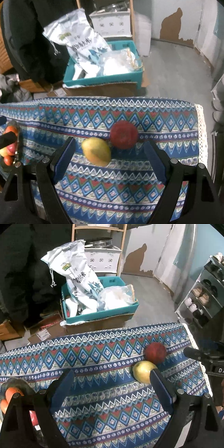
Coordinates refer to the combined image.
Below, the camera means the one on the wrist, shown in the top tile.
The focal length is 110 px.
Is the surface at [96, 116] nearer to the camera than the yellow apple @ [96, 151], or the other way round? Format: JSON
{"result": "yellow apple @ [96, 151]"}
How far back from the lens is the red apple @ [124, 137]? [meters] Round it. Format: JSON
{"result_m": 0.23}
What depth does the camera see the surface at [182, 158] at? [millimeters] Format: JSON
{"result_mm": 222}
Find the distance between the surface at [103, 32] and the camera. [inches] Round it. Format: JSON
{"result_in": 19}
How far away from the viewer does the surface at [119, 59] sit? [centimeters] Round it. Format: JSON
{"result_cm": 41}
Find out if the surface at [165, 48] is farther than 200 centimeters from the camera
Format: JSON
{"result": false}
